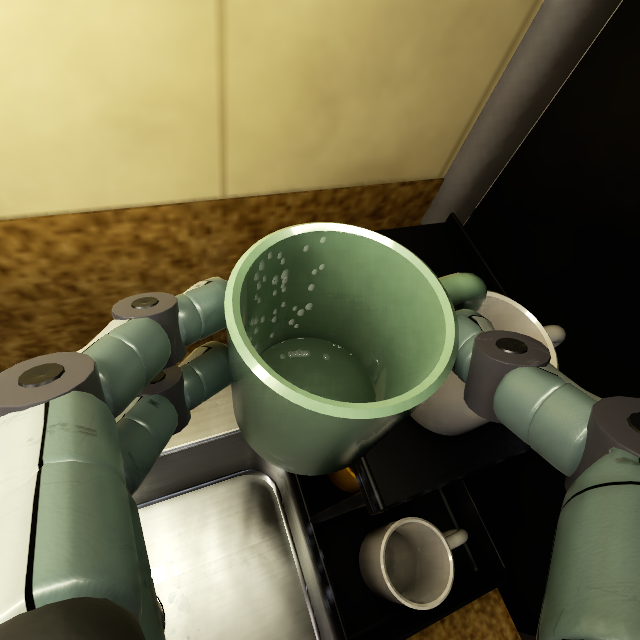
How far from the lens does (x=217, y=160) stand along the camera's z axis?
0.881 ft

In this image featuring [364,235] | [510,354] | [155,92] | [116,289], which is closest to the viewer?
[510,354]

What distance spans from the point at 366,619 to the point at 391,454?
0.780ft

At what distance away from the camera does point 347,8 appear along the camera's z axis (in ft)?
0.71

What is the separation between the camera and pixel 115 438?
0.07 metres

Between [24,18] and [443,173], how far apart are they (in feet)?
1.01

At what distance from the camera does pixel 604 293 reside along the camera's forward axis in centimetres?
29.1

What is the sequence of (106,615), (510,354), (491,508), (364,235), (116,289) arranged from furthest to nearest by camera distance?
(491,508), (116,289), (364,235), (510,354), (106,615)

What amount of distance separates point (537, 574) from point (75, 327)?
0.53m

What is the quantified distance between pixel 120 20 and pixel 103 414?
205 millimetres

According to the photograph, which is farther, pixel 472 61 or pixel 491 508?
pixel 491 508

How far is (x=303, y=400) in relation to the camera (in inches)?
3.65

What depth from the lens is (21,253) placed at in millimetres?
276

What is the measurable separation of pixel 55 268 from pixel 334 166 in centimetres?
22.8

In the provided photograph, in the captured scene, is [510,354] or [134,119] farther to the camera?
[134,119]

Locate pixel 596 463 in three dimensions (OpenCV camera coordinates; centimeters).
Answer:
(4.9, 2.5, 6.9)

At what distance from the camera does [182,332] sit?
105 mm

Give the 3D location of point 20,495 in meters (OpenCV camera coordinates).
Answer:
(-0.039, 0.023, 0.051)

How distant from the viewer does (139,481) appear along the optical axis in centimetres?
9.2

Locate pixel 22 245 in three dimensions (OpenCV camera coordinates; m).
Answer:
(-0.206, -0.051, 0.271)

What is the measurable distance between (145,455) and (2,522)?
1.85 inches

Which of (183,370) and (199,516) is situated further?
(199,516)

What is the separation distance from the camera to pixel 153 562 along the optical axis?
0.50m
